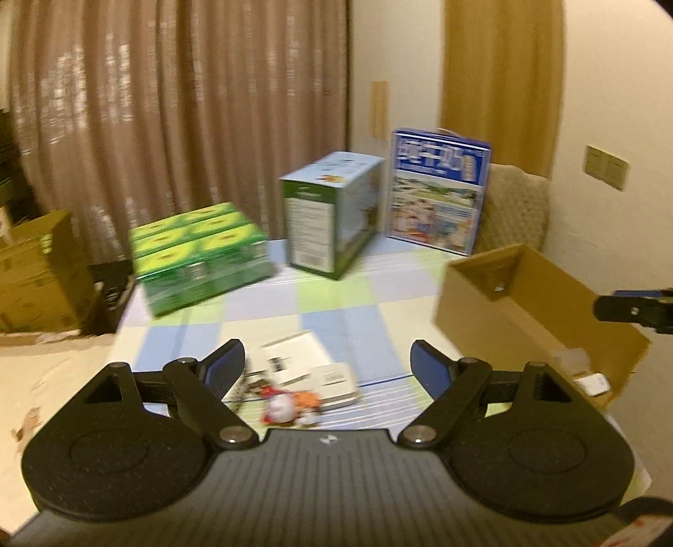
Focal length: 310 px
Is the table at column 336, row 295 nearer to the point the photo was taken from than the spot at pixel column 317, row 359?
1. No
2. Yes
1
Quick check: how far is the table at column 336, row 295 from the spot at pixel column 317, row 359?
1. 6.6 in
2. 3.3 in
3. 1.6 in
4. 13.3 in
1
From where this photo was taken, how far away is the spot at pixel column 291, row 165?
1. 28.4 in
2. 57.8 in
2
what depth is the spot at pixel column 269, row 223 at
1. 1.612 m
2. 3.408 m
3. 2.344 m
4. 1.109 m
1
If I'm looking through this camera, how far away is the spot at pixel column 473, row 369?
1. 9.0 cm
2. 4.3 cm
1
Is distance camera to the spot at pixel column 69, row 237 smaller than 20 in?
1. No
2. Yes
1
